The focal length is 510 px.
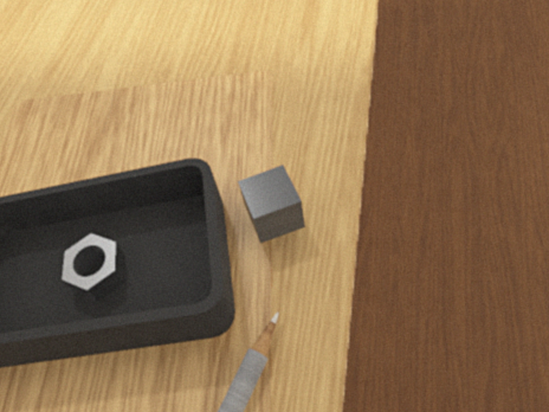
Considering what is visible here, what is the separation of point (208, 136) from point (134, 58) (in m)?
0.143

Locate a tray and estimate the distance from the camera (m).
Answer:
(52, 220), 0.384 m

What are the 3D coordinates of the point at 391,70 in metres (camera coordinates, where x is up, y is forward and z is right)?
(0.380, 1.495, 0.315)

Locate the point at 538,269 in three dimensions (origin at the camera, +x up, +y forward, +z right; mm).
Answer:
(-125, 1140, 517)

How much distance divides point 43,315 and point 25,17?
1.307 feet

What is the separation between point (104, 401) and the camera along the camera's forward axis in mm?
311

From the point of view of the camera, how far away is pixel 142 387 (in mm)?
314

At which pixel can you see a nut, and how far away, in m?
(85, 258), 0.356 m

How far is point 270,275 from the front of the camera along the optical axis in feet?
1.141

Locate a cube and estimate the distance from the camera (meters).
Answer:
(272,204), 0.339 meters

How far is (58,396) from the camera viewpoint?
31.6 cm

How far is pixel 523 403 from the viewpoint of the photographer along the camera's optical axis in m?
1.007

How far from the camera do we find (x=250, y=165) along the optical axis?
1.315ft

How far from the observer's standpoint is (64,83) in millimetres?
487

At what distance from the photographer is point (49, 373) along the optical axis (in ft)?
1.063

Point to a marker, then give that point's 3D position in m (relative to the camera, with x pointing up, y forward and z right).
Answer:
(233,404), at (-0.111, 0.293, -0.024)
